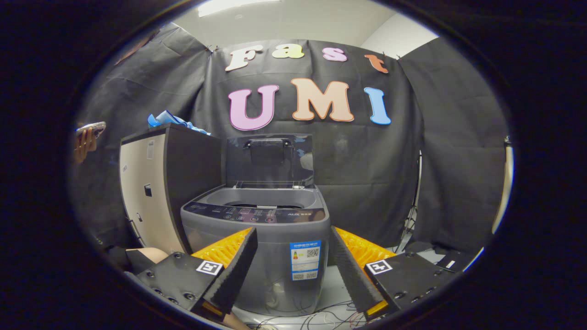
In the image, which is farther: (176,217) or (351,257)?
(176,217)

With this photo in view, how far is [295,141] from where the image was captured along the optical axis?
0.540m

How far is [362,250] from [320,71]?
971mm

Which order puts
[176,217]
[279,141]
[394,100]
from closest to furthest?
[176,217], [279,141], [394,100]

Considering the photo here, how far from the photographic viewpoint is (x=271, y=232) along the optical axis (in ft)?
0.801

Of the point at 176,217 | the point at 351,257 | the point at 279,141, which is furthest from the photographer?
the point at 279,141

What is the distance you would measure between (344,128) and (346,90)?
26.9 cm

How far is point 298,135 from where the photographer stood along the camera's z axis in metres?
0.541

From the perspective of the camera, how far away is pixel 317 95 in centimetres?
69.1

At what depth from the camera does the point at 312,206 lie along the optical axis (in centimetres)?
34.1

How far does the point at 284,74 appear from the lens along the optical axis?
692 millimetres

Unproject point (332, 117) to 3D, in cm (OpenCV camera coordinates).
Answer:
(18.1, -31.5, 71.1)

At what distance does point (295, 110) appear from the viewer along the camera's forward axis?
701mm

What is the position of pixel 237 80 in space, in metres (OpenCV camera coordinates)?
(-0.362, -0.636, 0.710)

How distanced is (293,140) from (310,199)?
0.250m

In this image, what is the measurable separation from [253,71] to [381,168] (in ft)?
3.298

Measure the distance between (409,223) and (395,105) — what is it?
938 mm

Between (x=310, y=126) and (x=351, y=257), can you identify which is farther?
(x=310, y=126)

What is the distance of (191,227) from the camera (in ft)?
0.835

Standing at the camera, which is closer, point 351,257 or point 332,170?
point 351,257

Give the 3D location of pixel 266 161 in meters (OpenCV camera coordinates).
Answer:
(-0.111, -0.042, 0.543)

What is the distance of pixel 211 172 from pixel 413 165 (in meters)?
1.051

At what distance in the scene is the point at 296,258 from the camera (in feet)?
0.837
